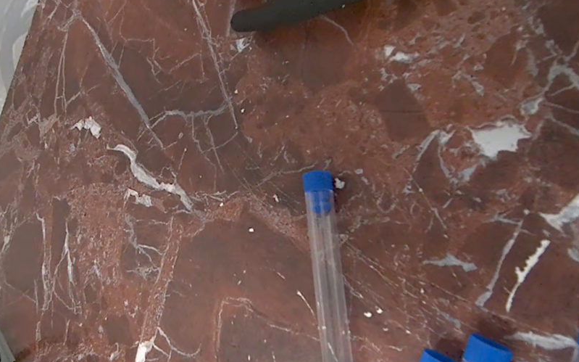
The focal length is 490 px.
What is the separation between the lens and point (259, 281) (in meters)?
0.309

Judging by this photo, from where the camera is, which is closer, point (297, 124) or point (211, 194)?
point (297, 124)

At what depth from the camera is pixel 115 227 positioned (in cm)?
39.5

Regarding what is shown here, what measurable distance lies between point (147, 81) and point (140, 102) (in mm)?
18

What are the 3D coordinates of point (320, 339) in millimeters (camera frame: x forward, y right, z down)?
(281, 13, 78)

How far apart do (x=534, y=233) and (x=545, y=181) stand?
0.82 inches

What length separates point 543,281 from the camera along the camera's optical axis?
0.236m

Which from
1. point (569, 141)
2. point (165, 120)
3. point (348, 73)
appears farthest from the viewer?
point (165, 120)

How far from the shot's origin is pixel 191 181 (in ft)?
1.155

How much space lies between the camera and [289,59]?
321 mm

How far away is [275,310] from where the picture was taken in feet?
0.988

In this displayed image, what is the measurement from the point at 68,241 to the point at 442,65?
34.1 centimetres

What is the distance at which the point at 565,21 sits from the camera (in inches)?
9.61

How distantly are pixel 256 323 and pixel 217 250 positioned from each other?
52mm

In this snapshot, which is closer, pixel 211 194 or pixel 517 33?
pixel 517 33

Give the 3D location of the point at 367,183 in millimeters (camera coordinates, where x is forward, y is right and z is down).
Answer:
(282, 38, 0)

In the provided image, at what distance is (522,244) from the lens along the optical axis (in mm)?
241

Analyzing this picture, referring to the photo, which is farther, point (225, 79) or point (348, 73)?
point (225, 79)

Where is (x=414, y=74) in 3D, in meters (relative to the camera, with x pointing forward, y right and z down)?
(0.277, 0.061, -0.053)

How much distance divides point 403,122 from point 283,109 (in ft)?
0.250

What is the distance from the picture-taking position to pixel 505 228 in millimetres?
245

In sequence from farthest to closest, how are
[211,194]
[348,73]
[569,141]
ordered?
[211,194] > [348,73] > [569,141]

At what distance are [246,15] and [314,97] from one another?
0.069 m
